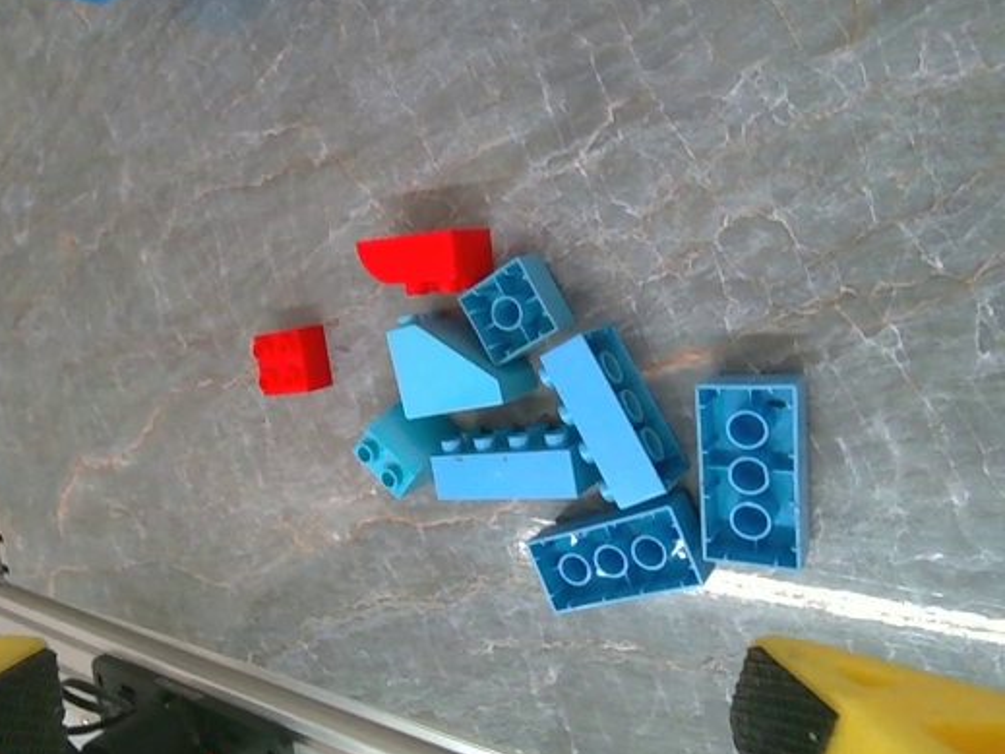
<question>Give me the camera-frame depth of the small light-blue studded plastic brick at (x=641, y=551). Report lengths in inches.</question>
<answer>11</answer>
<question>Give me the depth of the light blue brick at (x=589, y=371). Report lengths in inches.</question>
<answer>11</answer>
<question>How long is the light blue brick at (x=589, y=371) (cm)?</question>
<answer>6</answer>
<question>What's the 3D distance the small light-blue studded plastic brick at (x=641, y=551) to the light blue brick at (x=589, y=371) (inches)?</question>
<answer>3</answer>
